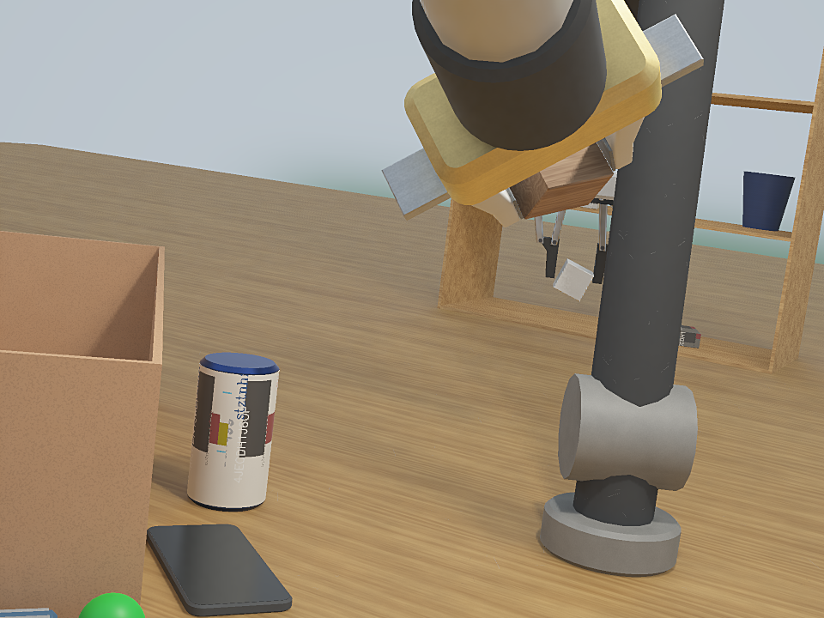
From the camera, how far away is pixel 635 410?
0.926 metres

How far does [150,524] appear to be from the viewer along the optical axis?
91.4 centimetres

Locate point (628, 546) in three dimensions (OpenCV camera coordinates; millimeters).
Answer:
(170, 187, 918)

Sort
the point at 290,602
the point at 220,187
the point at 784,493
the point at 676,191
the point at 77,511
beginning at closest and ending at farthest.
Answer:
the point at 77,511
the point at 290,602
the point at 676,191
the point at 784,493
the point at 220,187

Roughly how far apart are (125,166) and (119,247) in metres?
4.624

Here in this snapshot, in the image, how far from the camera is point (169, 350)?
1.565m

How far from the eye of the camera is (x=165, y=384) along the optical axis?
137.5 cm

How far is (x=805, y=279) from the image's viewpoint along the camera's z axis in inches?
82.74

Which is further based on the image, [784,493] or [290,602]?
[784,493]

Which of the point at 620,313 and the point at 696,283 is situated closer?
the point at 620,313

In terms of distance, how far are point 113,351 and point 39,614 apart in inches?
24.52

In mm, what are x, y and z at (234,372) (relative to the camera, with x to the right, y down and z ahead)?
(-143, 51, 942)

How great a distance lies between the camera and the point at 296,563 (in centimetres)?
87.0

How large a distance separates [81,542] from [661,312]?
18.64 inches

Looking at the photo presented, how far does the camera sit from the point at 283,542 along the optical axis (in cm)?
91.0

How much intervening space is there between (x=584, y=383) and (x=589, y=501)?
0.097m

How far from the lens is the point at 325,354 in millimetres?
1666
